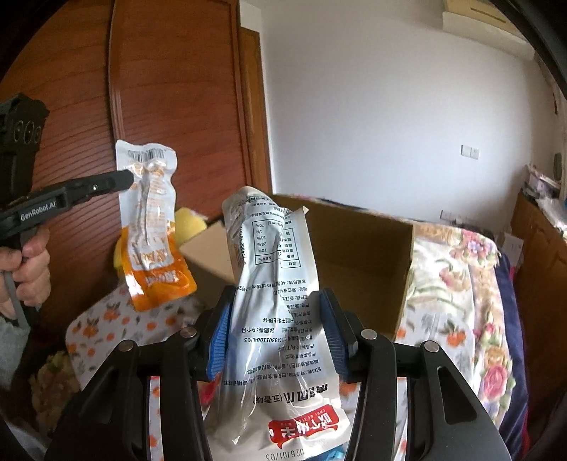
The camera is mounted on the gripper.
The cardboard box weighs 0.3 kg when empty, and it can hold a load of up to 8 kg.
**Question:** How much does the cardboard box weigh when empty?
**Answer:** The cardboard box weighs 0.3 kg when empty.

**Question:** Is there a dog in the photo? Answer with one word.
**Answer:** No

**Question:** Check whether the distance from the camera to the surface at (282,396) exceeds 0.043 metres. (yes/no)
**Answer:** yes

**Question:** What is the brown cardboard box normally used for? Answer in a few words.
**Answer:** Holding or packing things

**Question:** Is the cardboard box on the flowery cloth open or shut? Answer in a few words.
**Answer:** It is open

